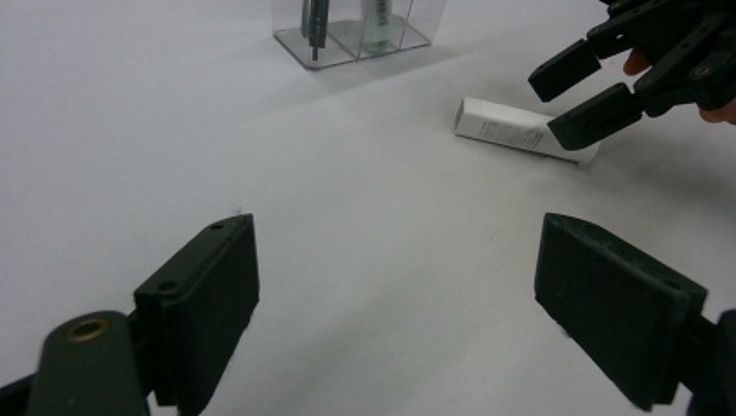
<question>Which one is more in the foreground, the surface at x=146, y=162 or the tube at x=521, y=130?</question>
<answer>the surface at x=146, y=162</answer>
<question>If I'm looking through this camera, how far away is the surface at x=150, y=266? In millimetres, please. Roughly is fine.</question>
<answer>154 millimeters</answer>
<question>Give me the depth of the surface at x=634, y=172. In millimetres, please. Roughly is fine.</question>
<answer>262 millimeters</answer>
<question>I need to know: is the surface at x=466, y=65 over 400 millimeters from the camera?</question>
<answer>no</answer>
